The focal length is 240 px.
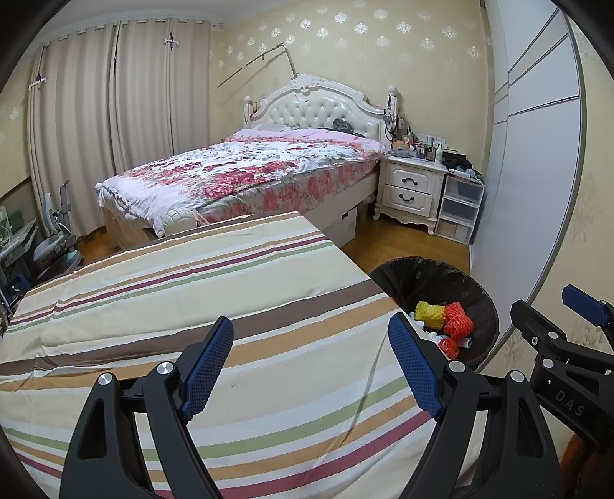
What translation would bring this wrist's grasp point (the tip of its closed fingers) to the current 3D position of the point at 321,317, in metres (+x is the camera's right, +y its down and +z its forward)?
(0.012, 0.032, 0.127)

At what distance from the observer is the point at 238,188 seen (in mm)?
728

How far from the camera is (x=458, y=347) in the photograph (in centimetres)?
35.4

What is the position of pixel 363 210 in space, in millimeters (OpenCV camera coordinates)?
(420, -376, 1801)

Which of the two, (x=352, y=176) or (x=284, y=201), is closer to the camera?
(x=284, y=201)

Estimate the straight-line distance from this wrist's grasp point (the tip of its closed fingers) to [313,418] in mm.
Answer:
103

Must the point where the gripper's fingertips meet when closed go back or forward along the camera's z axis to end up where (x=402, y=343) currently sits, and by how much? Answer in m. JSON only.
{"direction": "back", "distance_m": 0.033}

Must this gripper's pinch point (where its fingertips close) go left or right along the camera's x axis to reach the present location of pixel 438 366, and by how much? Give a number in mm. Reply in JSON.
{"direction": "right", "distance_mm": 49}

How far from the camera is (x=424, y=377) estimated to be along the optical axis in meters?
0.073

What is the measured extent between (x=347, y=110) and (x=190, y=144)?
208.1 cm

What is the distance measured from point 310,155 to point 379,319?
3.414 ft

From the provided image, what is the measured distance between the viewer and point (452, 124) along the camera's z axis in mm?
1554

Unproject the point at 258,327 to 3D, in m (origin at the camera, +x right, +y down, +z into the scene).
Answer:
(-0.057, 0.076, 0.245)

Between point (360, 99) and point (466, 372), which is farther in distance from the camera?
point (360, 99)

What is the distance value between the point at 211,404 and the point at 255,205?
70.2cm

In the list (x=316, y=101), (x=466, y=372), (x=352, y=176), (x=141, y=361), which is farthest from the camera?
(x=316, y=101)

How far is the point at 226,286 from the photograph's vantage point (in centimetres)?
30.1

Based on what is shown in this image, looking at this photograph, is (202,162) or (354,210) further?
(354,210)

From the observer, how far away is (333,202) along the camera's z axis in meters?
1.284

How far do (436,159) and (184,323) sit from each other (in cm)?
202.1

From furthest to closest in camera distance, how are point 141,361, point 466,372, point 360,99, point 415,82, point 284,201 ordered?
point 360,99 → point 415,82 → point 284,201 → point 141,361 → point 466,372

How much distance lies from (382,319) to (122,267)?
44.5 centimetres

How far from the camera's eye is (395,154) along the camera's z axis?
1.677m

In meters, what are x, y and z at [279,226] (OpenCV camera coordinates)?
(-0.059, -0.059, 0.439)

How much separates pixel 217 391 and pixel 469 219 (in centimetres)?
196.1

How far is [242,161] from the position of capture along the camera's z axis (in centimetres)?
102.0

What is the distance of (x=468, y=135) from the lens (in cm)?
151.8
